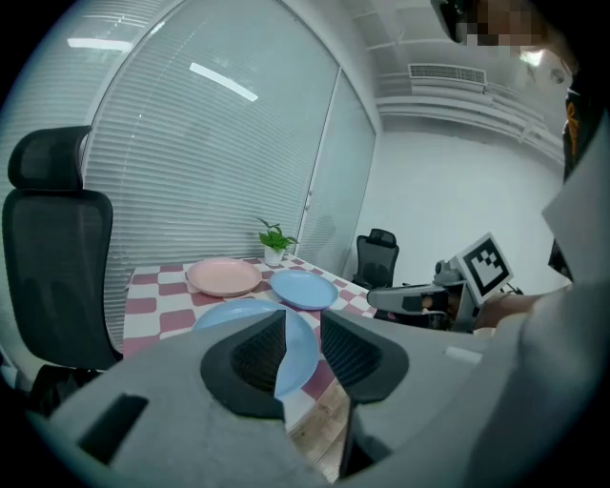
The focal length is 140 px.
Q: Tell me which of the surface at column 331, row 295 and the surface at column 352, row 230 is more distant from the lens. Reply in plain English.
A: It would be the surface at column 352, row 230.
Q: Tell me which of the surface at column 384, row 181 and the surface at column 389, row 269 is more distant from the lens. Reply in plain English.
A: It would be the surface at column 384, row 181.
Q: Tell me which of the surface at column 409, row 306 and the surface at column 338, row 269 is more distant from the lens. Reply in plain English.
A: It would be the surface at column 338, row 269.
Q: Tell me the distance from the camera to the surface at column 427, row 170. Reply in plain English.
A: It's roughly 1.42 metres from the lens.
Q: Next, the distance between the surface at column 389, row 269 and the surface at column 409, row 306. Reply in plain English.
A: Roughly 1.58 metres.
